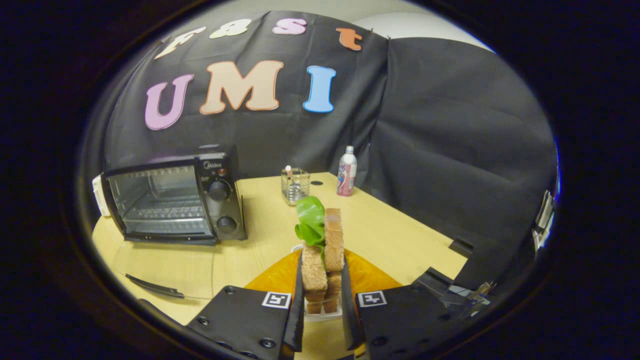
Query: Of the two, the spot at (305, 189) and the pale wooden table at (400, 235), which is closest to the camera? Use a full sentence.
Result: Between the spot at (305, 189) and the pale wooden table at (400, 235), the one closer to the camera is the pale wooden table at (400, 235).
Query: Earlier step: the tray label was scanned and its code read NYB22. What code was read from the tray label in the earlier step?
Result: The tray label's code was NYB22.
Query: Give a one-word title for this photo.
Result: Gripping
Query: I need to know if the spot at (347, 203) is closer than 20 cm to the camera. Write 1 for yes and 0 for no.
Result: 0
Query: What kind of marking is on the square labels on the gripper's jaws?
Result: They have black-and-white blocky marker patterns.
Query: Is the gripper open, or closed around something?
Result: The gripper is closed around a brown, bread-like item.
